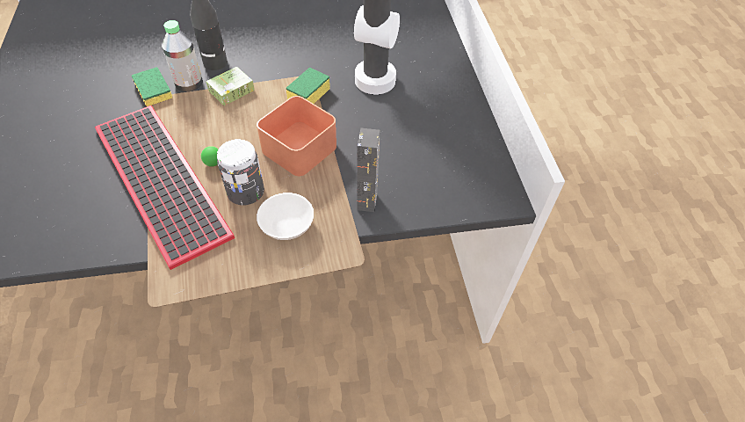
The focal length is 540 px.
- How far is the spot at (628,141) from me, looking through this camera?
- It's roughly 209cm from the lens.
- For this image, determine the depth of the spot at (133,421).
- I'd estimate 142cm.
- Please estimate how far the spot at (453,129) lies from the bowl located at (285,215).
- approx 44cm
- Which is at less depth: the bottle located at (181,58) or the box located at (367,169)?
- The box, by the look of it.
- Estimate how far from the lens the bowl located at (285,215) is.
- Around 108cm.
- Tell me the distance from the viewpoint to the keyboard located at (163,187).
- It's about 110cm away.
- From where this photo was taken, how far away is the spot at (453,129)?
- 125cm.
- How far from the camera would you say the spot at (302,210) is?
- I'd estimate 108cm.
